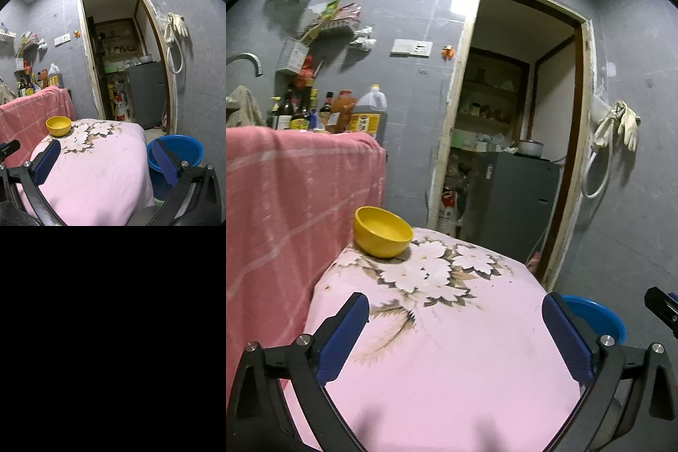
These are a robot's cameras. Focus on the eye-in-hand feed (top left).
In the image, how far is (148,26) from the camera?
1.170 metres

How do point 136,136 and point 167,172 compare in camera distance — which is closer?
point 167,172

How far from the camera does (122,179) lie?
0.802 feet

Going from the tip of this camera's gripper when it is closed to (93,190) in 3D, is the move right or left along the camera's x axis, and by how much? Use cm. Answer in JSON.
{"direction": "left", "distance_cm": 3.3}

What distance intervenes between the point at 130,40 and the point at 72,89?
1755 mm

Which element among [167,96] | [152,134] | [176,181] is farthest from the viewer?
[152,134]

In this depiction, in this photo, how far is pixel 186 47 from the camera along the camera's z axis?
59.7 centimetres

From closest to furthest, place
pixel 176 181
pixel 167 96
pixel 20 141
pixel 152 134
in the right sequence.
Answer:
pixel 176 181, pixel 20 141, pixel 167 96, pixel 152 134

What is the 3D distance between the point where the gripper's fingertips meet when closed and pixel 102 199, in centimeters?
16.9

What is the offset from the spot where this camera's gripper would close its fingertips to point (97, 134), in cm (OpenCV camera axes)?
(-6.1, 6.5, 35.6)

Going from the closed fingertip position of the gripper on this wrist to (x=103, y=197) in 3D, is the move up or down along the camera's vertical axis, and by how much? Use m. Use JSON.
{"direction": "down", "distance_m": 0.159}

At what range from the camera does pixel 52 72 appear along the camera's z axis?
724 mm

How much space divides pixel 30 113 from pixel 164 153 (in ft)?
1.786

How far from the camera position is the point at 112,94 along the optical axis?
182.1cm

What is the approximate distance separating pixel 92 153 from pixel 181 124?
3.234 feet

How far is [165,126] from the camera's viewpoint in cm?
124.4

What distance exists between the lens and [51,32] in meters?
0.725

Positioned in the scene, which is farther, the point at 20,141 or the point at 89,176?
the point at 20,141

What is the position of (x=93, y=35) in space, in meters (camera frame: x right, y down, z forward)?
(-0.306, -1.334, 1.452)

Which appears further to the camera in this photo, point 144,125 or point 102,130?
point 144,125

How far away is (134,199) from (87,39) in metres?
1.092

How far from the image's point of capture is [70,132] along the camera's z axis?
526 mm

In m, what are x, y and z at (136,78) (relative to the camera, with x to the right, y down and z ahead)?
(0.283, -0.407, 1.199)

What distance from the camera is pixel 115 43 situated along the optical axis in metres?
1.884

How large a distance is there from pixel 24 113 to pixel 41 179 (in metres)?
0.460

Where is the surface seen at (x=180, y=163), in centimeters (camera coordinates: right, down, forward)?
(5.4, 4.0, 6.5)

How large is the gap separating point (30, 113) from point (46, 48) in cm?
80.4
